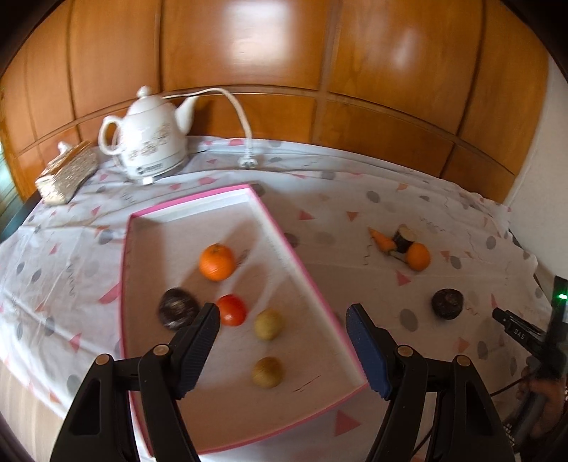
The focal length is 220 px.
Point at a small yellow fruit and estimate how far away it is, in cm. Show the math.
Position in the image: (269, 323)
Edges: (259, 313), (277, 335)
Size in pixels = √((277 - 259)² + (335 - 313)²) = 28 px
Physical size ≈ 2.5 cm
Depth = focal length × physical size / size in pixels = 220 × 2.5 / 28 = 19.6 cm
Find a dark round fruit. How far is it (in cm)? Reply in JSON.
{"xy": [178, 308], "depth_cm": 17.9}
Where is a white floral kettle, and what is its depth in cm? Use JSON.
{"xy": [151, 148], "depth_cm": 32.6}
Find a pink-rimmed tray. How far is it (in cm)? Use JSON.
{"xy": [227, 413], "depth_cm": 14.0}
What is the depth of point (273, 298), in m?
0.223
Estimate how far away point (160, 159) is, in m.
0.351
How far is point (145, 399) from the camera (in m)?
0.044
